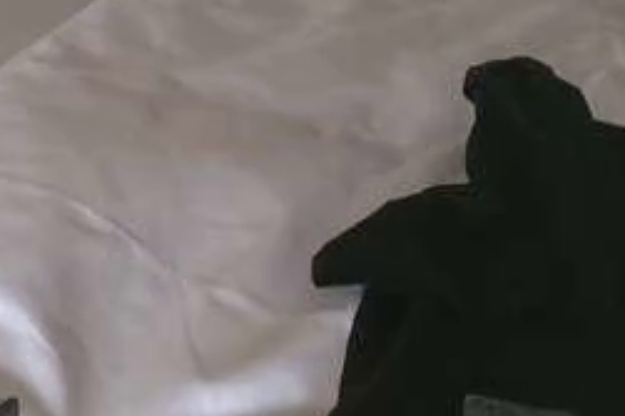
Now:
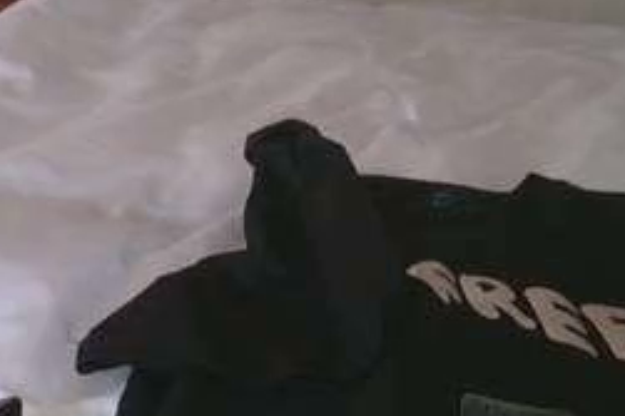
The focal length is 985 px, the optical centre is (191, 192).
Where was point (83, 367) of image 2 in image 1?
[319, 280]
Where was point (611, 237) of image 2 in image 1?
out of view
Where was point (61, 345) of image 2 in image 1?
[297, 257]
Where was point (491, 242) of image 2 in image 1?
out of view
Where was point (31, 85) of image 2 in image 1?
out of view
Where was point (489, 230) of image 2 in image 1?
out of view
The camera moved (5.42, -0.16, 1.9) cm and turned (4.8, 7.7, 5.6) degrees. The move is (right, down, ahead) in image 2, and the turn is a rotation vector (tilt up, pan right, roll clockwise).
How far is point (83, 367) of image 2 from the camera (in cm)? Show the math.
Same point in image 1: (319, 280)
Lens distortion: small
Corrected for the turn = (319, 280) rotated by (-4.8, -7.7, -5.6) degrees = (199, 356)
Parallax in x = 199 - 83 = 116 px
Pixels from centre = 199 - 191 = 8 px
Depth = (focal length × move right - pixels from centre × move ahead) / parallax = (985 × 5.42 - 8 × 1.9) / 116 = (5338.7 - 15.2) / 116 = 5323.5 / 116 = 45.9 cm
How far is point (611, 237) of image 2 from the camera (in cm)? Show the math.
Same point in image 1: out of view, so can't triangulate
Depth ≈ 67.9 cm
